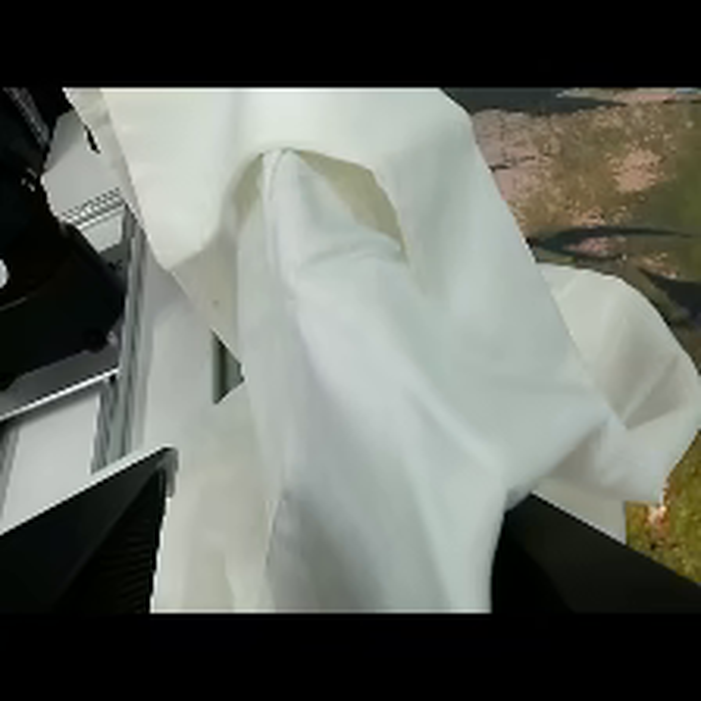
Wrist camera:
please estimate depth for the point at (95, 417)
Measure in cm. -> 61.4 centimetres.
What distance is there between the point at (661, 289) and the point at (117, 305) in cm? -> 45.6 centimetres.
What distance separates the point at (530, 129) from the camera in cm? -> 59.6 centimetres.
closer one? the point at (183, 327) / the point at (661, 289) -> The point at (661, 289).
